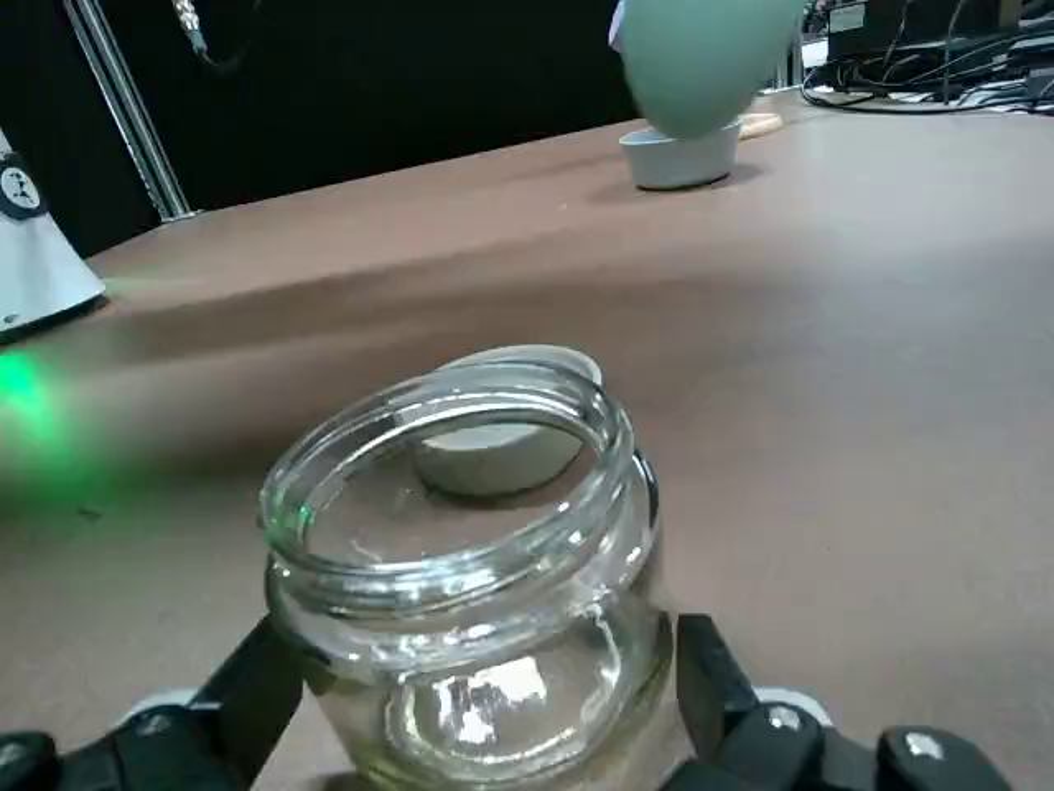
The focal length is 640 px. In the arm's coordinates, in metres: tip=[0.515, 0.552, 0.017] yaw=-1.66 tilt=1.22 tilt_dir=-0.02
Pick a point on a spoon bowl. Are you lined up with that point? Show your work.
Spoon bowl: at (708, 65)
Spot straight below the gripper: (507, 667)
Error right in the picture ~ 0.135 m
Error up in the picture ~ 0.310 m
Picture right, in the arm's axes = (cos(yaw), sin(yaw)) = (cos(-1.66), sin(-1.66)) = (-0.089, -0.996)
Picture up, in the arm's axes = (-sin(yaw), cos(yaw)) = (0.996, -0.089)
Move = error right * picture right + error up * picture up = 0.135 * (-0.089, -0.996) + 0.310 * (0.996, -0.089) = (0.297, -0.162) m
New position = tip + move = (0.515, 0.552) + (0.297, -0.162) = (0.812, 0.390) m
Distance to move = sqrt(0.297**2 + (-0.162)**2) = 0.338 m
Lined up (within 0.02 m)? 0.338 >= 0.02, so no
